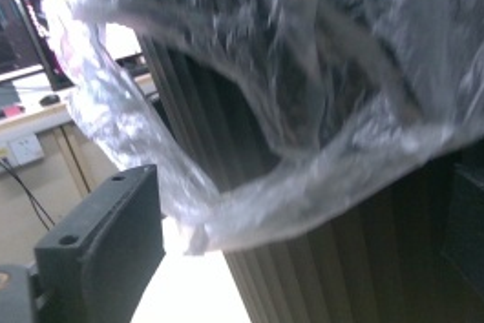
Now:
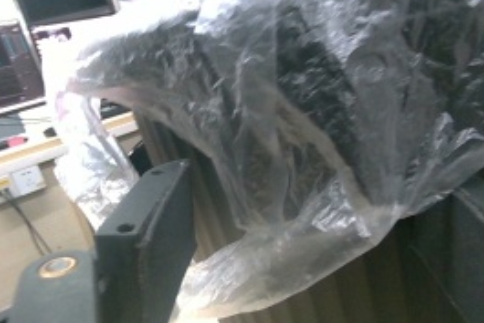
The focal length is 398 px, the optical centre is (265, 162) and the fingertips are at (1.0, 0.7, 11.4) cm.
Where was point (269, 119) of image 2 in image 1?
[308, 28]
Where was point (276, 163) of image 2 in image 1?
[313, 82]
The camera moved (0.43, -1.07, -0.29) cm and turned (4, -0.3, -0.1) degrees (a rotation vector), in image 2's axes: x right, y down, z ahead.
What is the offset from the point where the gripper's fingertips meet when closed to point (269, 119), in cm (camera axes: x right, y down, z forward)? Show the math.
In image 1: (308, 28)
Lens distortion: small
Corrected for the turn = (308, 28) rotated by (-4, 0.3, 0.1) degrees = (309, 58)
Parallax in y = 58 - 119 = -61 px
Pixels from centre = 58 - 162 = -104 px
Depth = (focal length · move down - pixels from centre · move ahead) / parallax = (398 · (-1.07) - (-104) · (-0.29)) / (-61) = (-425.86 - 30.16) / (-61) = -456.02 / (-61) = 7.5 cm
Right of the camera = (x - centre x) · depth / focal length = (269 - 265) · 7.5 / 398 = 0.1 cm
Down from the camera = (y - centre y) · depth / focal length = (119 - 162) · 7.5 / 398 = -0.8 cm
From the fingertips = (right, down, depth) - fingertips = (0.1, -0.8, 7.5) - (1.0, 0.7, 11.4) = (-0.9, -1.5, -3.9) cm
Between the fingers? no
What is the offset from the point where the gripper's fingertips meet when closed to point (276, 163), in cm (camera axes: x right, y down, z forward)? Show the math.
In image 1: (313, 82)
Lens distortion: small
Corrected for the turn = (313, 82) rotated by (-4, 0.3, 0.1) degrees = (315, 111)
Parallax in y = 111 - 163 = -52 px
Pixels from centre = 111 - 162 = -51 px
Depth = (focal length · move down - pixels from centre · move ahead) / parallax = (398 · (-1.07) - (-51) · (-0.29)) / (-52) = (-425.86 - 14.79) / (-52) = -440.65 / (-52) = 8.5 cm
Right of the camera = (x - centre x) · depth / focal length = (276 - 265) · 8.5 / 398 = 0.2 cm
Down from the camera = (y - centre y) · depth / focal length = (163 - 162) · 8.5 / 398 = 0.0 cm
From the fingertips = (right, down, depth) - fingertips = (0.2, 0.0, 8.5) - (1.0, 0.7, 11.4) = (-0.8, -0.7, -2.9) cm
Between the fingers? maybe
